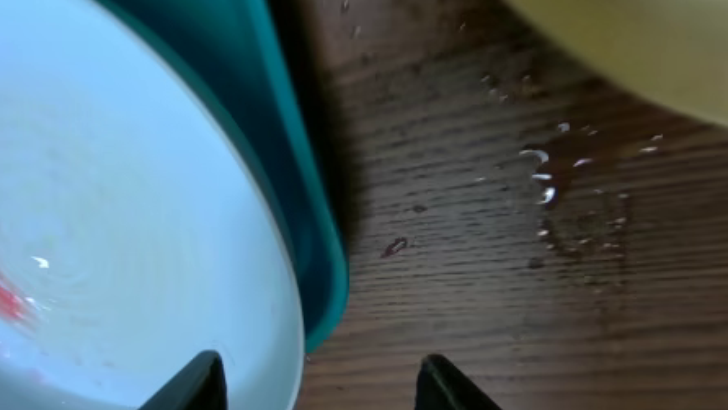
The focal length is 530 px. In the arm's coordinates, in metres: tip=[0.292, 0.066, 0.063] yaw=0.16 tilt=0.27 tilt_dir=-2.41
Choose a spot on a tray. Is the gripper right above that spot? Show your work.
Tray: at (288, 141)
Where the gripper would land: (375, 181)
Offset right in the image ≈ -0.023 m
Offset up in the image ≈ 0.014 m
Image right, in the arm's axes = (cos(yaw), sin(yaw)) = (cos(0.16), sin(0.16)) = (0.987, 0.159)
Image up, in the arm's axes = (-sin(yaw), cos(yaw)) = (-0.159, 0.987)
Move = offset right × image right + offset up × image up = -0.023 × (0.987, 0.159) + 0.014 × (-0.159, 0.987) = (-0.025, 0.010) m
New position = tip + move = (0.292, 0.066) + (-0.025, 0.010) = (0.267, 0.076) m
Length of the move = √((-0.025)² + 0.010²) = 0.027 m
Lined up (within 0.02 m)? 0.027 ≥ 0.02, so no
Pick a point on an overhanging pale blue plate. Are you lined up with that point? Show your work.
Overhanging pale blue plate: at (15, 175)
Where the gripper would land: (375, 181)
Offset right in the image ≈ -0.115 m
Offset up in the image ≈ -0.009 m
Image right, in the arm's axes = (cos(yaw), sin(yaw)) = (cos(0.16), sin(0.16)) = (0.987, 0.159)
Image up, in the arm's axes = (-sin(yaw), cos(yaw)) = (-0.159, 0.987)
Move = offset right × image right + offset up × image up = -0.115 × (0.987, 0.159) + (-0.009) × (-0.159, 0.987) = (-0.112, -0.027) m
New position = tip + move = (0.292, 0.066) + (-0.112, -0.027) = (0.180, 0.039) m
Length of the move = √((-0.112)² + (-0.027)²) = 0.115 m
Lined up (within 0.02 m)? 0.115 ≥ 0.02, so no
